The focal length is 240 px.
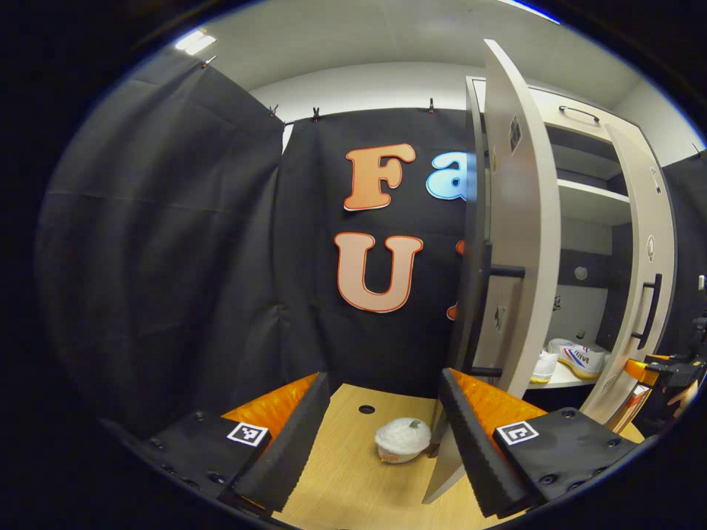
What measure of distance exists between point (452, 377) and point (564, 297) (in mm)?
676

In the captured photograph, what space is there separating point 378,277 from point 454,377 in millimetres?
723

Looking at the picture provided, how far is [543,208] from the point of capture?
11.7 cm

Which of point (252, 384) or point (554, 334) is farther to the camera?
point (252, 384)

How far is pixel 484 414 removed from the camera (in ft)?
0.248

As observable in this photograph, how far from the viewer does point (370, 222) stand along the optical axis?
86.6 centimetres

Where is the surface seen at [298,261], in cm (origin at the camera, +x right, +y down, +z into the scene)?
(-22.3, -1.5, 93.7)

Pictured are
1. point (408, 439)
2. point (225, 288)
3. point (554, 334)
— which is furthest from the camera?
point (225, 288)

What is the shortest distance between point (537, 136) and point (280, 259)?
0.925 metres

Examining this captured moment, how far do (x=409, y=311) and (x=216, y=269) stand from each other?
2.278ft

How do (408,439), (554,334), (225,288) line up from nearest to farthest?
1. (408,439)
2. (554,334)
3. (225,288)

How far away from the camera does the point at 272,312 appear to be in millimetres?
898

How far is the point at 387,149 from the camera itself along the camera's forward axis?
864mm

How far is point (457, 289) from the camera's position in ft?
2.451

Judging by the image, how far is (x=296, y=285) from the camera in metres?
0.928

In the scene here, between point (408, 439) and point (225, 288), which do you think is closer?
point (408, 439)

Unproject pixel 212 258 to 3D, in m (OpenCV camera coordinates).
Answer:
(-0.476, -0.028, 0.691)

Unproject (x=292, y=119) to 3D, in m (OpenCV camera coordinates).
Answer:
(-0.379, -0.934, 1.075)

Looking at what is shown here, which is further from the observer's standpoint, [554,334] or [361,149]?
[361,149]

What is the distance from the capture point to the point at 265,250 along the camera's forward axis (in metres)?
0.902

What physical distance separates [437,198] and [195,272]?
87.6 cm

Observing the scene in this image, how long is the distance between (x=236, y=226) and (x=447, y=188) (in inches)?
31.18

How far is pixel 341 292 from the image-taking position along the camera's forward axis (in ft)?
2.946
